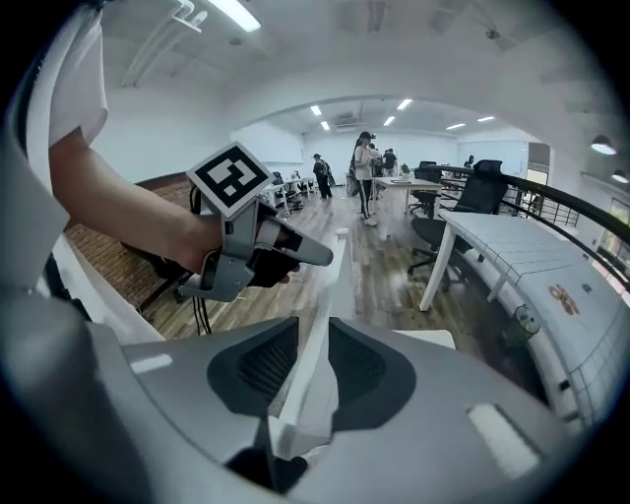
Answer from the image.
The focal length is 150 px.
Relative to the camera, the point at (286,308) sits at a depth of 1.225 meters.
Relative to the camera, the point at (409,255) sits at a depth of 1.630 meters.
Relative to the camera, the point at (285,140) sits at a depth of 4.293 meters.
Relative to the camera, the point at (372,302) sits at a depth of 1.156 meters.
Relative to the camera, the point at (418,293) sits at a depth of 1.125 meters.
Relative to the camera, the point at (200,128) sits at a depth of 1.757 meters.
